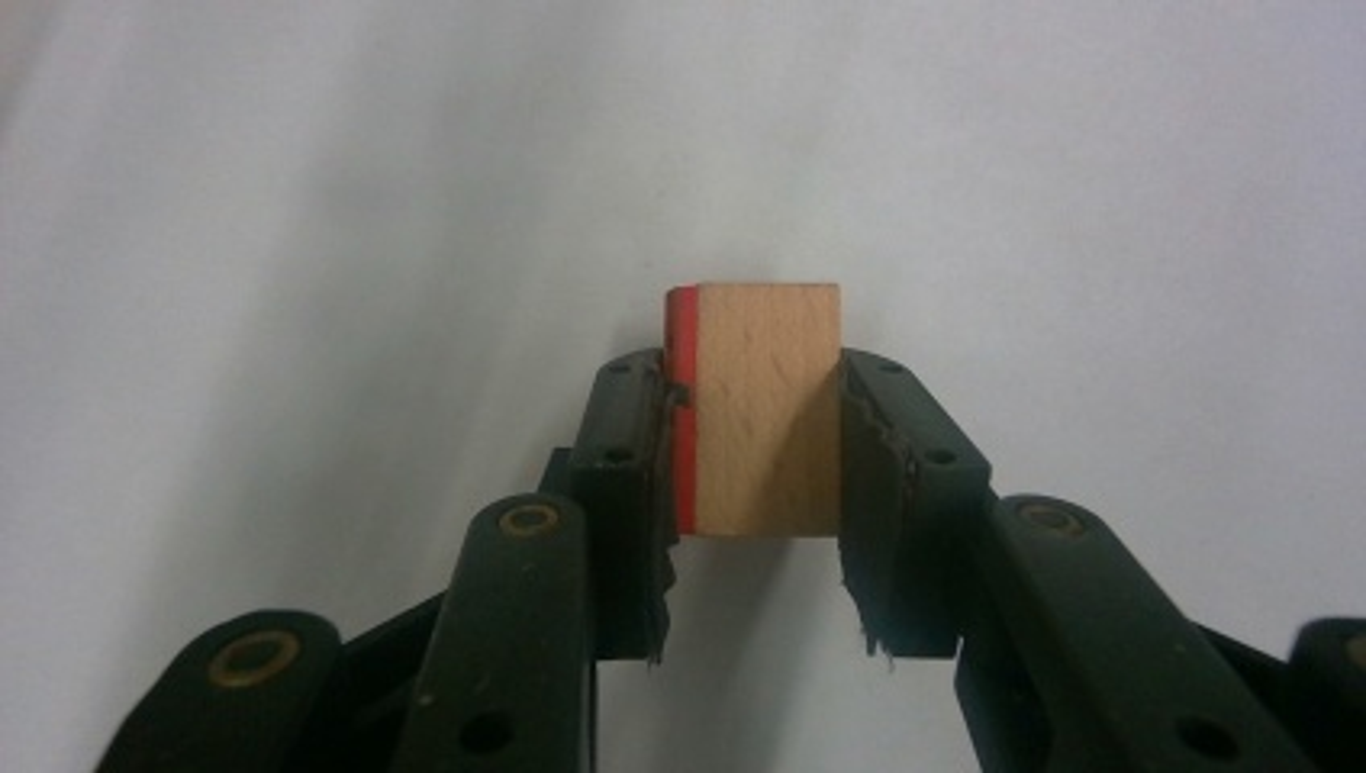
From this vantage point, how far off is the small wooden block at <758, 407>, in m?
Roughly 0.086 m.
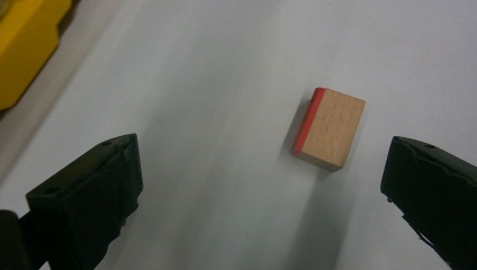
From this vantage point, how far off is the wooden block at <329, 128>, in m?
Roughly 0.115 m.
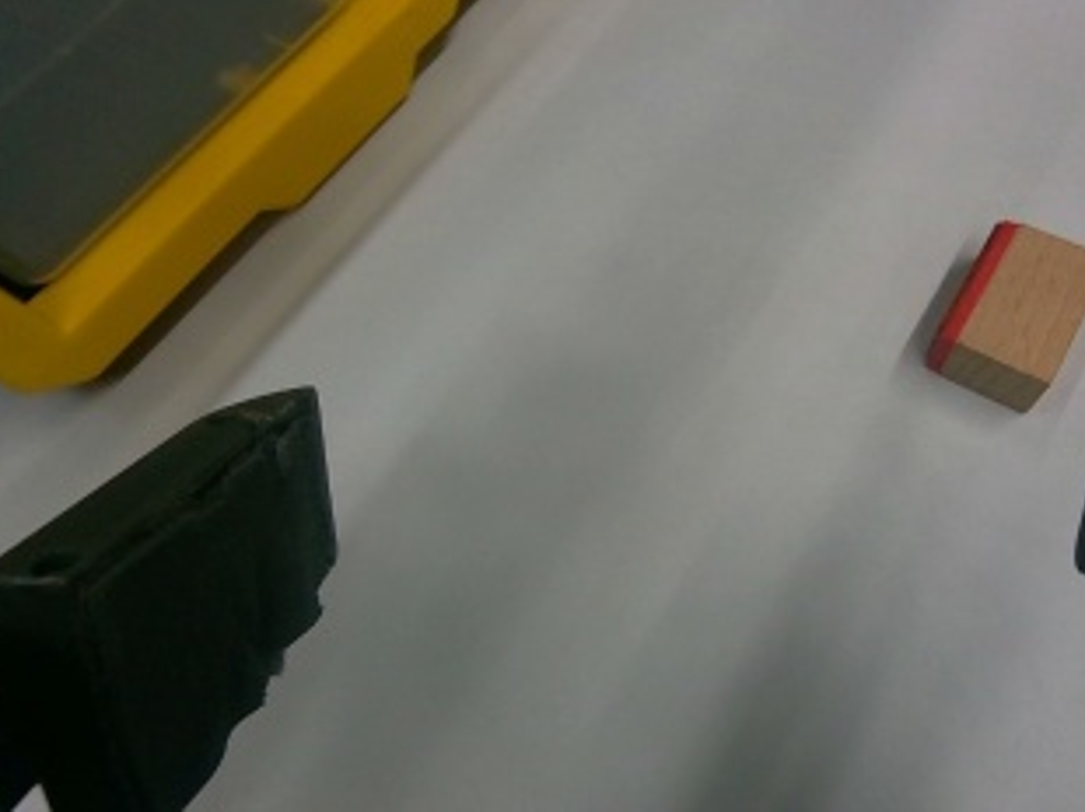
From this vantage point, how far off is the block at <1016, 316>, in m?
Roughly 0.158 m.
